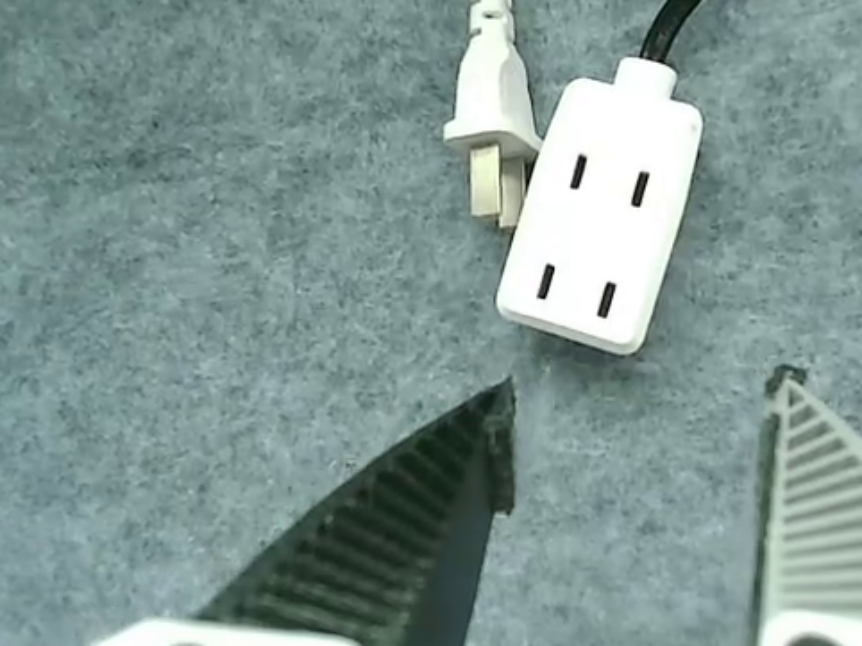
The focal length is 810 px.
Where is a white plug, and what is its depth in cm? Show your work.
Location: (600, 222)
Endpoints: (565, 337), (646, 62)
Apparent size = √((646 - 565)² + (337 - 62)²) = 287 px
Actual size ≈ 5.6 cm
Distance from the camera = focal length × actual size / apparent size = 810 × 5.6 / 287 = 15.8 cm
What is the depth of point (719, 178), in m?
0.166
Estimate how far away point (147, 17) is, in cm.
19.0
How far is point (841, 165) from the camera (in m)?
0.160
